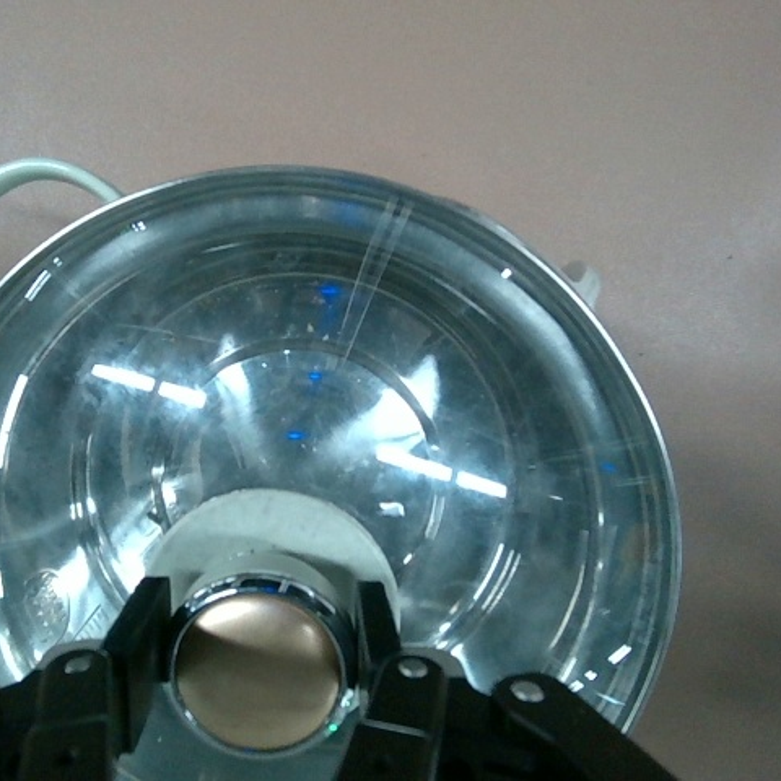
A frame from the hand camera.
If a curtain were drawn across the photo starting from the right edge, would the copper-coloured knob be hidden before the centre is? no
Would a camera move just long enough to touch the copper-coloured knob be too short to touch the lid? yes
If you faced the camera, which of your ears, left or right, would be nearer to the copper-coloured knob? right
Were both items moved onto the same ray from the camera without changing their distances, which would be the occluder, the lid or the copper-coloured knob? the copper-coloured knob
